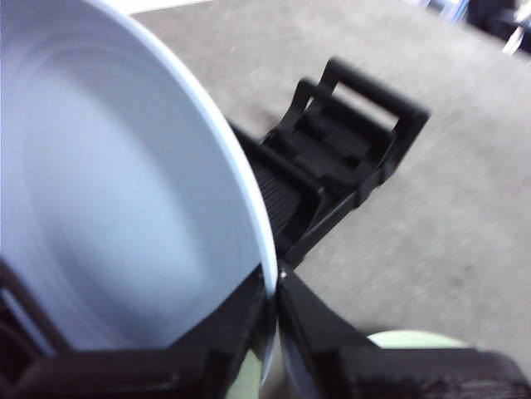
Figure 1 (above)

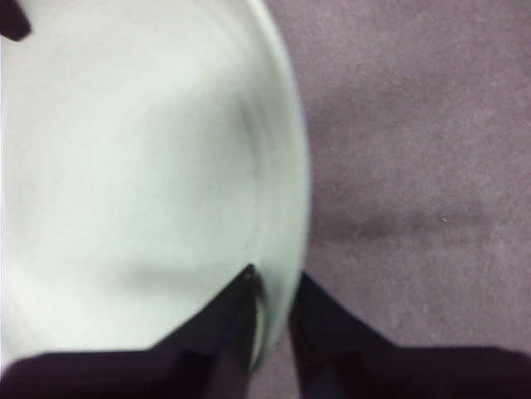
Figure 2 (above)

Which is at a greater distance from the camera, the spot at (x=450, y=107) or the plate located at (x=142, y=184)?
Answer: Probably the spot at (x=450, y=107).
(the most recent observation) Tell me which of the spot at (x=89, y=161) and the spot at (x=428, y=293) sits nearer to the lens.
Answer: Going with the spot at (x=89, y=161).
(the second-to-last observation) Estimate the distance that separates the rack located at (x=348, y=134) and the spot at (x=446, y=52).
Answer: About 40.5 cm.
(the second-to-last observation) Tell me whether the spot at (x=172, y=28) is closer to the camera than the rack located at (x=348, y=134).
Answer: No.
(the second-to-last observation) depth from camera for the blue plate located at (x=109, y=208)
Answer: Looks like 15.8 cm.
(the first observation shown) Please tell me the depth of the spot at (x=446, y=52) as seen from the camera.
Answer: The camera is 65.5 cm from the spot at (x=446, y=52).
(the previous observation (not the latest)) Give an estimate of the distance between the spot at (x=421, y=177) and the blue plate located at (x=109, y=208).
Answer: The distance is about 34.7 cm.
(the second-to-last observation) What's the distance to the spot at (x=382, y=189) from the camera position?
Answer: Approximately 39.1 cm.
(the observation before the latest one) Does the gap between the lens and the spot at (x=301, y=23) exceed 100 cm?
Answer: No.
